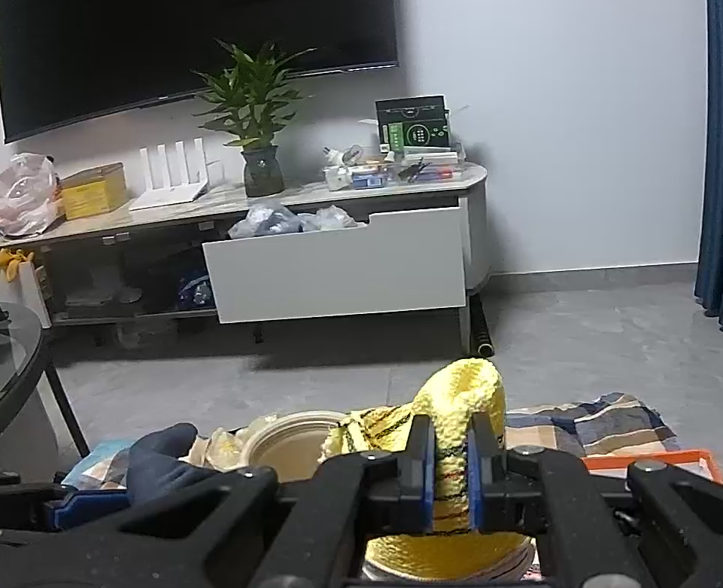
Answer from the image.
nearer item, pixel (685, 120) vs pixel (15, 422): Pixel (15, 422).
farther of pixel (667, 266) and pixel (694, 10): Pixel (667, 266).
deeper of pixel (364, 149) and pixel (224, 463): Pixel (364, 149).
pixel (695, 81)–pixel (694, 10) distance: 0.8 feet.
